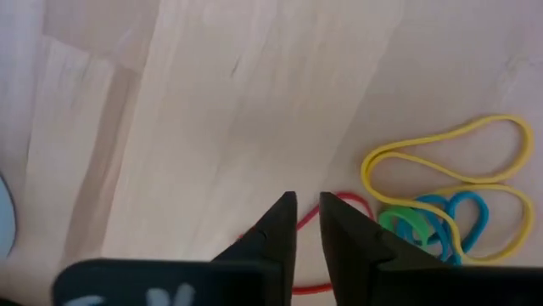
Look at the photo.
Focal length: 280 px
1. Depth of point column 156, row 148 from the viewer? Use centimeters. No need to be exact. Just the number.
13
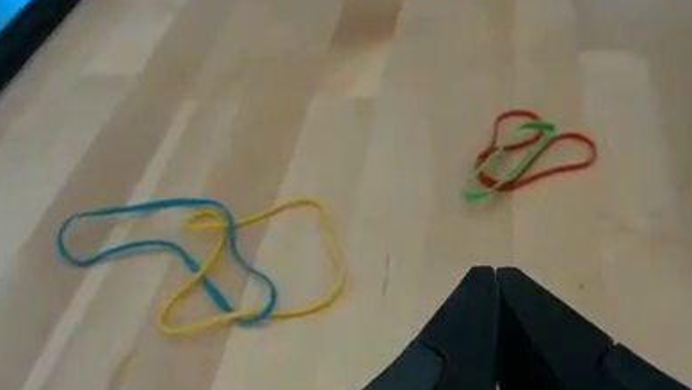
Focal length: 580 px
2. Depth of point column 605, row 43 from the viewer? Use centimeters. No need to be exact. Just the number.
41
